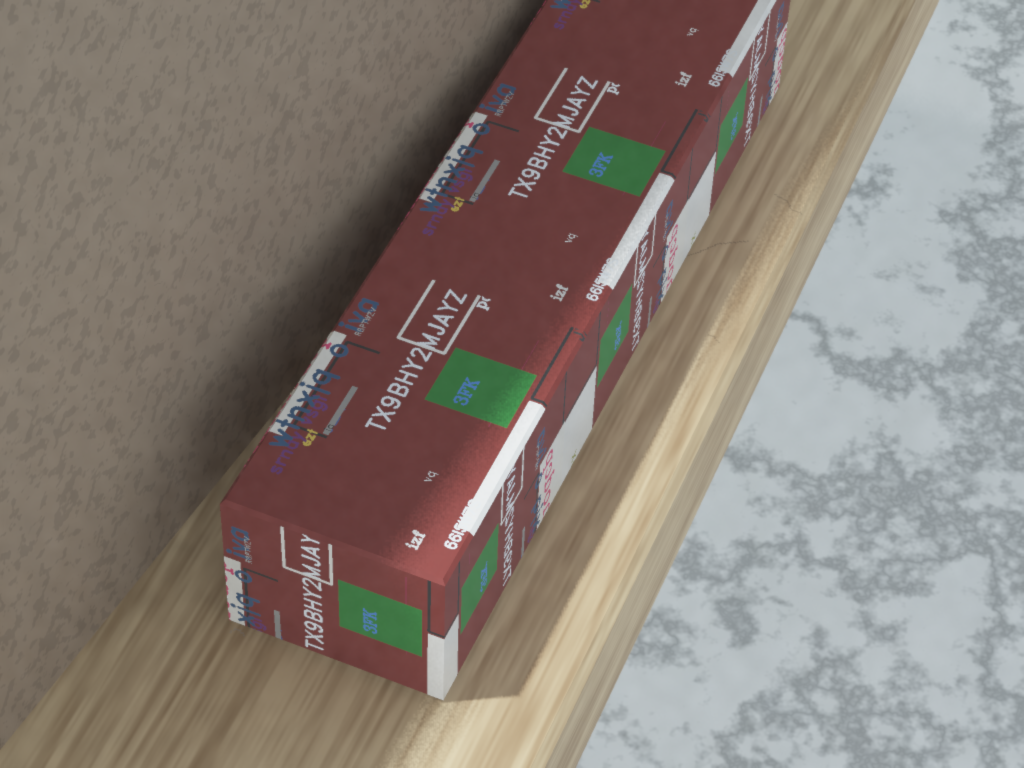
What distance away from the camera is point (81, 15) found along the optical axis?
0.438 metres

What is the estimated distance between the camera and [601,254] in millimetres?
553

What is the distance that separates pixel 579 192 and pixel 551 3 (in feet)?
0.185

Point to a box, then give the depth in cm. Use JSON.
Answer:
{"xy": [494, 333], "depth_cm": 53.8}

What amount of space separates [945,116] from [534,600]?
1.267m

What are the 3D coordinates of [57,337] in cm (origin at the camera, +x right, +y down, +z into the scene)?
(-7.6, -0.8, 47.4)

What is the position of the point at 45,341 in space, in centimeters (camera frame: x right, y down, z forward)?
(-7.7, -0.7, 47.0)

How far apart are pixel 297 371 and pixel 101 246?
0.104 metres

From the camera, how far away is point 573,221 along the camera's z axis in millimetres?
558

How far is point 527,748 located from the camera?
52.1 cm

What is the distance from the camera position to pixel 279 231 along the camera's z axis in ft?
1.767

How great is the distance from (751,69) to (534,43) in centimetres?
4.8

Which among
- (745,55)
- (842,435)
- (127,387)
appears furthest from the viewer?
(842,435)

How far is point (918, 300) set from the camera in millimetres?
1661

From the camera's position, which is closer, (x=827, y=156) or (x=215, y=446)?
(x=215, y=446)

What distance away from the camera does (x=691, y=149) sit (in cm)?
57.3

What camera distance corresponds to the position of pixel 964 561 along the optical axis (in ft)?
5.039

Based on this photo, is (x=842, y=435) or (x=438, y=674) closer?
(x=438, y=674)
